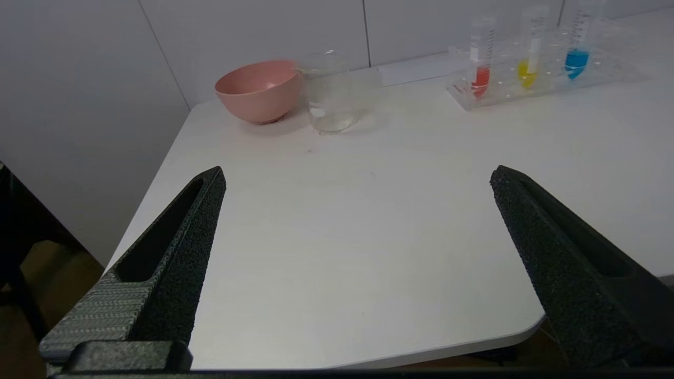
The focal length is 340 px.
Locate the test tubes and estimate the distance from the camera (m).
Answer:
(484,48), 0.464 m

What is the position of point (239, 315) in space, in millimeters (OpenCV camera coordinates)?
(-86, 118, 311)

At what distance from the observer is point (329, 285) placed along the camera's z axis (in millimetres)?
319

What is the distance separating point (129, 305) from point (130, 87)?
755 millimetres

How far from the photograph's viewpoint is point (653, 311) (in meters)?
0.07

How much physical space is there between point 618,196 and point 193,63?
71.2cm

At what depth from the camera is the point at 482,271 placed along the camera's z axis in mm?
301

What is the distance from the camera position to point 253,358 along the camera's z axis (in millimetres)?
279

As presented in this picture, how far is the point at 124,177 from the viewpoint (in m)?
0.81

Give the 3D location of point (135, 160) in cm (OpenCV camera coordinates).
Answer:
(-46.4, -6.1, 78.9)

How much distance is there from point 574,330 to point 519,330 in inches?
8.44

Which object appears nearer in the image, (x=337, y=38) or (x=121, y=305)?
(x=121, y=305)

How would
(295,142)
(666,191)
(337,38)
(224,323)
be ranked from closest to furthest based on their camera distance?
(224,323) < (666,191) < (295,142) < (337,38)

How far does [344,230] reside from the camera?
1.204ft

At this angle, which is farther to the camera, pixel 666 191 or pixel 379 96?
pixel 379 96

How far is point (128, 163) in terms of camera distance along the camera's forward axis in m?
0.79

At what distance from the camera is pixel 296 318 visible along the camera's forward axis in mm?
299

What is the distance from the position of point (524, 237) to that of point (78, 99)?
836mm
